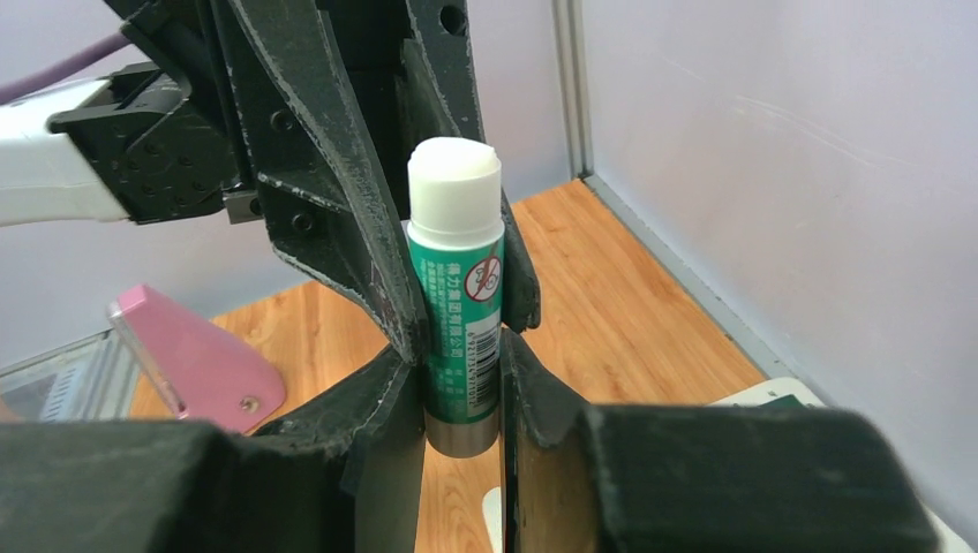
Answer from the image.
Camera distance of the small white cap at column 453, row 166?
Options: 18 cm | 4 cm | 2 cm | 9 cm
9 cm
